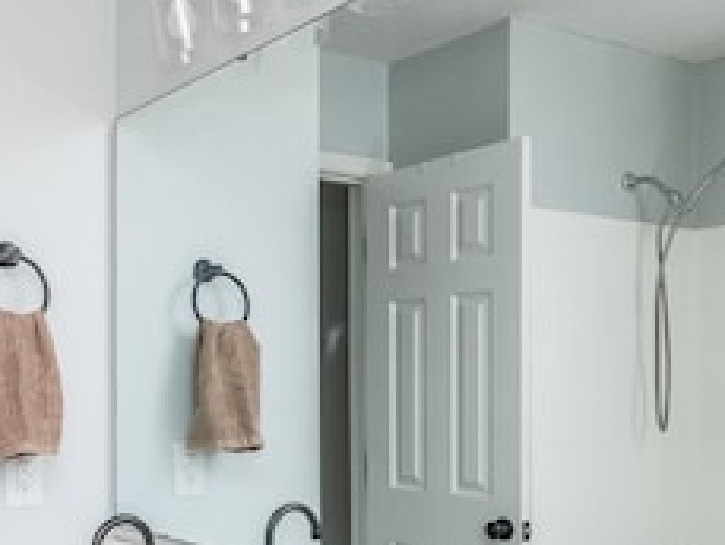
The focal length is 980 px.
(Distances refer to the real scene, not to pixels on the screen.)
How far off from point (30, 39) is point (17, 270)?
511 millimetres

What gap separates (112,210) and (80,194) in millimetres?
83

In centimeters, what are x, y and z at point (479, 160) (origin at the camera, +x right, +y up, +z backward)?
(15, 16, -156)

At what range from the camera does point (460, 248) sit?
5.15 ft

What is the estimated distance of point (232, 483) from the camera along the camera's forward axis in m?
1.92

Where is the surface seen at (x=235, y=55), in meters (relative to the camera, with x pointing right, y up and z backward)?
(-0.25, 0.41, -1.93)

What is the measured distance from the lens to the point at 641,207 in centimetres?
134

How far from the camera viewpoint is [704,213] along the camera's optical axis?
4.19 feet

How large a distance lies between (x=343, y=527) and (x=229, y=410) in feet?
1.35

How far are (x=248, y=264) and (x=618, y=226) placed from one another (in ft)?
2.67

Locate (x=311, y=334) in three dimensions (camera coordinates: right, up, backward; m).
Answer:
(-0.10, -0.11, -1.80)

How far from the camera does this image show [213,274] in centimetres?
203

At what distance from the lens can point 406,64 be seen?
1.65 metres

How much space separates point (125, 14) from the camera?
2249 mm

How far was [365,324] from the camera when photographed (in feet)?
5.61

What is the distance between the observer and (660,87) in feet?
4.40
